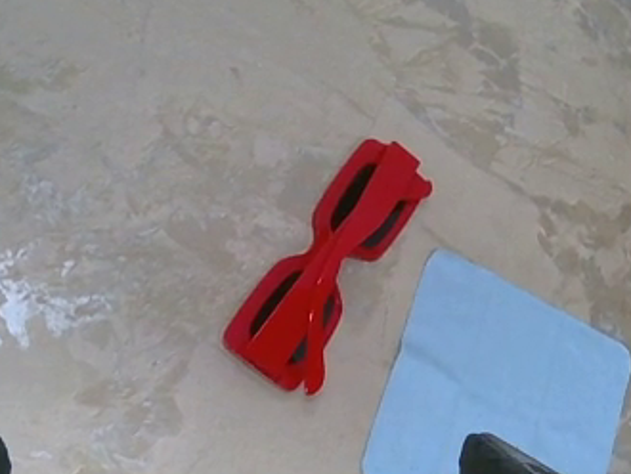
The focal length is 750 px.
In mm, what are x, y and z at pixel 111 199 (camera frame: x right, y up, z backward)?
(-98, 18, -357)

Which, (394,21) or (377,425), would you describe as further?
(394,21)

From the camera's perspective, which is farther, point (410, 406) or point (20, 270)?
point (410, 406)

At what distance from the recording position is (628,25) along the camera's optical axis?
531mm

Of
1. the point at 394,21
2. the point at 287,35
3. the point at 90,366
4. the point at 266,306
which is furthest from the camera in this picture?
the point at 394,21

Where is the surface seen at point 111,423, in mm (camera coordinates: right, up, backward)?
(-91, -83, -320)

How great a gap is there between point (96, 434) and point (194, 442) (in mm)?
44

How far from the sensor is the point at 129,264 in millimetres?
349

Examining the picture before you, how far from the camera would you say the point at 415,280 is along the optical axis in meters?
0.403

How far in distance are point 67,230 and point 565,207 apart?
287 mm

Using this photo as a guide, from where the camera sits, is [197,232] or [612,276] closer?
[197,232]

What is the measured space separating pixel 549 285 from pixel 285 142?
171 mm

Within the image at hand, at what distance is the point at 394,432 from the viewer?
0.367 metres

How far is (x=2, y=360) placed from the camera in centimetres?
31.3

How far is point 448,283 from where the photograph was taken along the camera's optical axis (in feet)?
1.342

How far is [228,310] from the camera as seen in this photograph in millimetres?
358

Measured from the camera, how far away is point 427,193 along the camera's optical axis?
41.0 centimetres

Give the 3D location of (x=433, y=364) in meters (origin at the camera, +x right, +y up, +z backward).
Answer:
(0.061, -0.067, -0.389)

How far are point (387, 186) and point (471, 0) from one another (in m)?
0.167

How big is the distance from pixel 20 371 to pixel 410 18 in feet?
0.994

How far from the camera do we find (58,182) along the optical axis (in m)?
0.350

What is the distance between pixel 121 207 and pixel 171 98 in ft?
0.219

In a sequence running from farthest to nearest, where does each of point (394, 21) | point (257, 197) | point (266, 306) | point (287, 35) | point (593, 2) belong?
point (593, 2)
point (394, 21)
point (287, 35)
point (257, 197)
point (266, 306)
